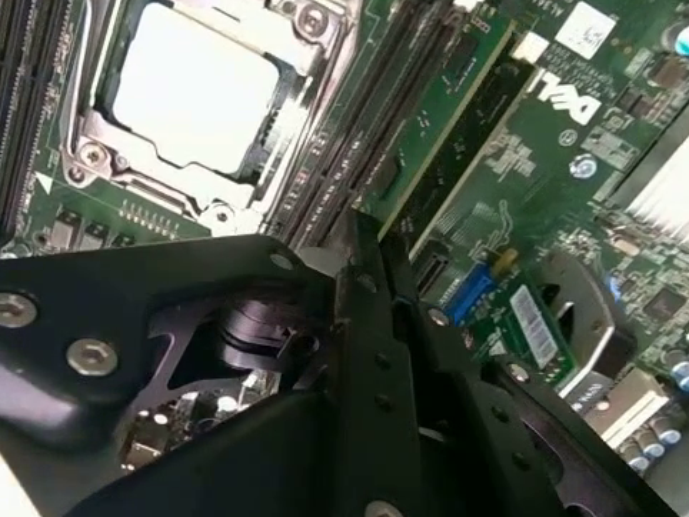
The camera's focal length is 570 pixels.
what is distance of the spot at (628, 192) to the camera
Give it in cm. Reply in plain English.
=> 18.3 cm or so.
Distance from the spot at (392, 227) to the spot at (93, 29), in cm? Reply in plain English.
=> 10.7 cm
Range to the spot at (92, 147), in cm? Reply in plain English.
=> 18.2 cm from the camera.
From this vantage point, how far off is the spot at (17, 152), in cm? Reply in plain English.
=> It's roughly 18.6 cm from the lens.
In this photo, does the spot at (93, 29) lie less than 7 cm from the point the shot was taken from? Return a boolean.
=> false
